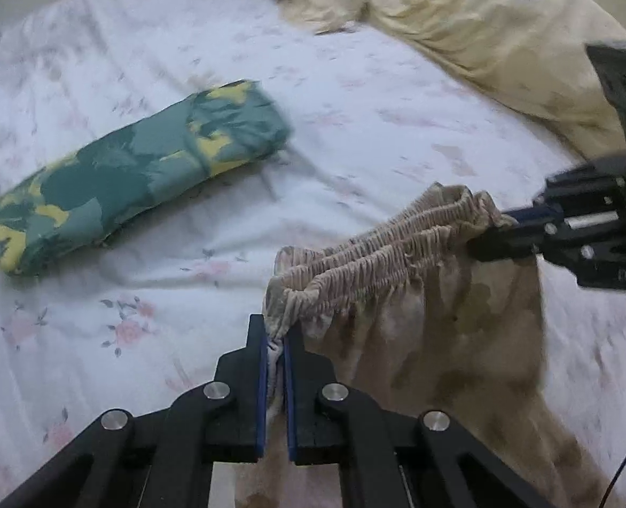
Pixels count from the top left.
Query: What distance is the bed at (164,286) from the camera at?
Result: 9.8 in
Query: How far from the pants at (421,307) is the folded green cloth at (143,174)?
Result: 9.3 in
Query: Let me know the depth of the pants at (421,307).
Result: 6.2 in
